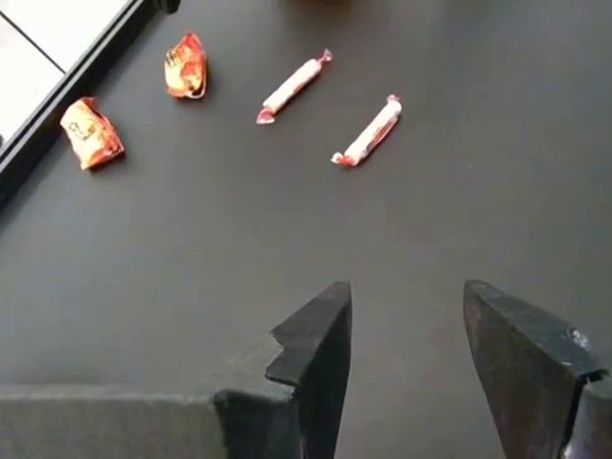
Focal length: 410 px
> What's the distance to the orange-red candy packet at (88, 126) from the camera position (meters)? Answer in a sentence.
Judging by eye, the orange-red candy packet at (88, 126) is 0.347 m from the camera.
> Could you tell me the width of the orange-red candy packet at (88, 126) (meters)? Answer in a sentence.
Measured across, the orange-red candy packet at (88, 126) comes to 0.034 m.
